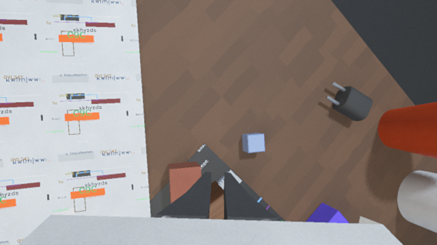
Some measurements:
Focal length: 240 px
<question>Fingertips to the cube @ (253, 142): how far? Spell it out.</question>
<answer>twelve centimetres</answer>
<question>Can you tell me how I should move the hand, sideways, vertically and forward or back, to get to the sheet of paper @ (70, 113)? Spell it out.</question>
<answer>left by fifteen centimetres, up by two centimetres and forward by nine centimetres</answer>
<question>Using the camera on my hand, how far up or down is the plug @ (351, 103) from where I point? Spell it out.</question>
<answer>up by two centimetres</answer>
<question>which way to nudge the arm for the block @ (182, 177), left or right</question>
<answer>left</answer>
